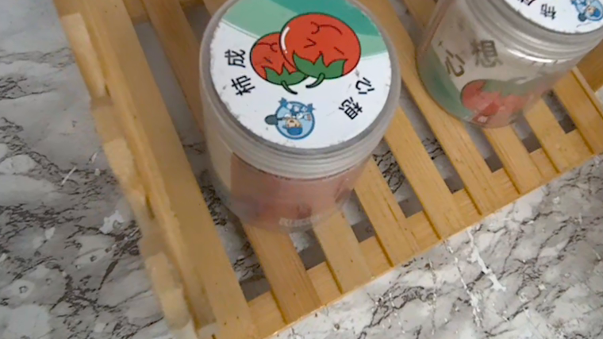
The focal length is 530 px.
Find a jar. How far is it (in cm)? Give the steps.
Position in the image: (300, 61)
Edge pixels: (204, 111), (398, 97)
Span in pixels = sqrt((398 - 204)^2 + (111 - 97)^2) = 195 px
Physical span: about 7.7 cm
Distance = focal length * physical span / span in pixels = 530 * 7.7 / 195 = 20.9 cm
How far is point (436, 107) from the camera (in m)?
0.330
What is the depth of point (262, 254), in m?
0.273
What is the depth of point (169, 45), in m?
0.314
